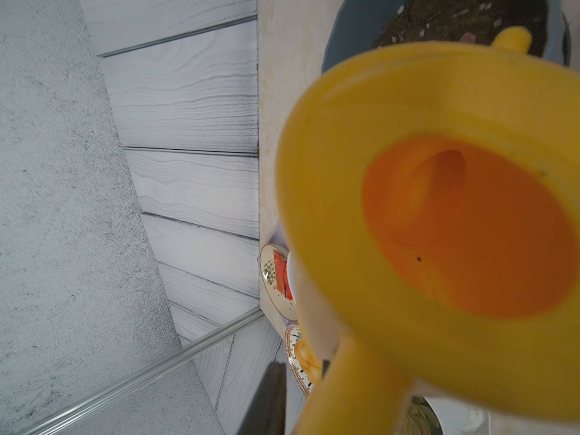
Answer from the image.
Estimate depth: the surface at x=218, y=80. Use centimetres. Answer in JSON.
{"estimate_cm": 46.7}
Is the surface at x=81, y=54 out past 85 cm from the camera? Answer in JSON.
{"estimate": false}
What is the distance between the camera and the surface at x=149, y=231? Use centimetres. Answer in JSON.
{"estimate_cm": 53.1}
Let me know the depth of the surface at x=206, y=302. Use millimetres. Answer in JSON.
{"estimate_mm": 699}
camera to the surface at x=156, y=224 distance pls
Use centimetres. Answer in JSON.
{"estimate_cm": 53.2}
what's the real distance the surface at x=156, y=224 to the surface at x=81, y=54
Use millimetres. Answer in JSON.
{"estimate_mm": 284}
